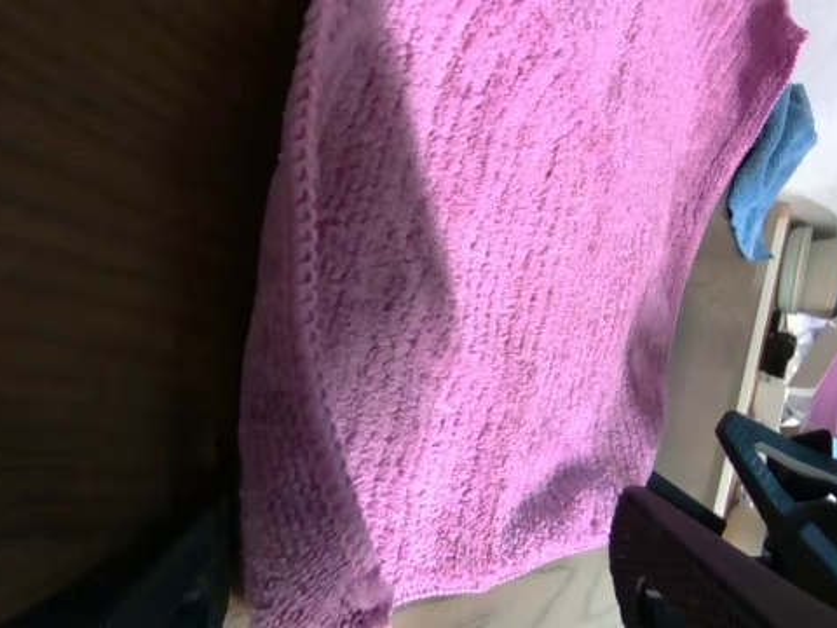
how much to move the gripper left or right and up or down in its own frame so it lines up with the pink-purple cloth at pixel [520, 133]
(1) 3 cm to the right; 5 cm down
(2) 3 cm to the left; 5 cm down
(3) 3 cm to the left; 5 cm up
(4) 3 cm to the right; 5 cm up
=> 4
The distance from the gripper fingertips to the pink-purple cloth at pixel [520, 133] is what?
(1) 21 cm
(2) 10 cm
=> 2
